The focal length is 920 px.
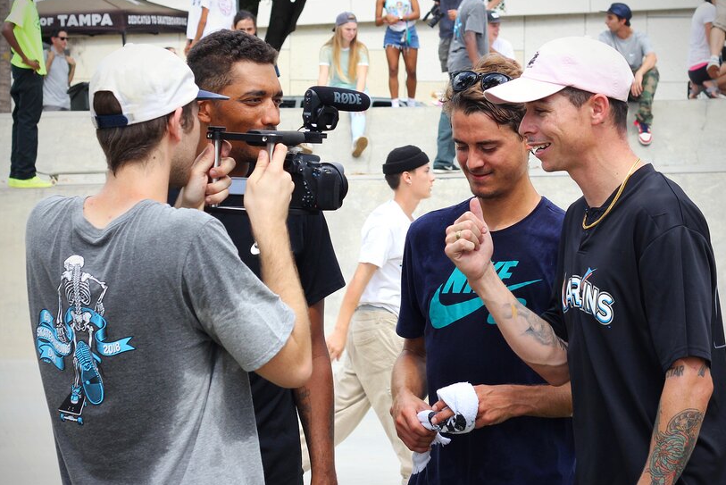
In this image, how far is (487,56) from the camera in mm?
3031

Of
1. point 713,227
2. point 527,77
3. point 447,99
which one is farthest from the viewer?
point 713,227

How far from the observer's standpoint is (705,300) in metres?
2.10

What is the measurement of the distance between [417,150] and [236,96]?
12.0ft

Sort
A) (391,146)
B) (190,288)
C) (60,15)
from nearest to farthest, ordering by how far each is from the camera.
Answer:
(190,288), (391,146), (60,15)

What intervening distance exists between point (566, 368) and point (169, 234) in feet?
4.10

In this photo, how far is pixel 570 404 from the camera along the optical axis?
2.68 meters

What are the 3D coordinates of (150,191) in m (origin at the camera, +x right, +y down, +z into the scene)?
(-0.50, -0.12, 2.18)

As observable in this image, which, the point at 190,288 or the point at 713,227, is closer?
the point at 190,288

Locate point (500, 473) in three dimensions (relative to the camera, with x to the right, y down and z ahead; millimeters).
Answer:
(405, 681, 2713)

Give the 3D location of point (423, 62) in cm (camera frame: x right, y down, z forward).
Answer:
(167, -495, 2528)

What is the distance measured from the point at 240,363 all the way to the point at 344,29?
10468 millimetres

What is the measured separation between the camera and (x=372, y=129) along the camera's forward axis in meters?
12.1

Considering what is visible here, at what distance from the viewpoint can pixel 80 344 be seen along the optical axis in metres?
2.11

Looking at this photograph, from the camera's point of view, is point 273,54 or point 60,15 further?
point 60,15

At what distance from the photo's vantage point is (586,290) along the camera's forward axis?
2.30m

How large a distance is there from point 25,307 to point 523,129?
8812 mm

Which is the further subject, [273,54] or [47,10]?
[47,10]

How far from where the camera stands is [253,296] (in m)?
2.07

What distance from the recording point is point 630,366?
2.19m

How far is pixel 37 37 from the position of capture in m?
11.1

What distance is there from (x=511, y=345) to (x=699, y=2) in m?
23.6

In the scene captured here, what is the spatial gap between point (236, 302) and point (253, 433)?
1.23ft
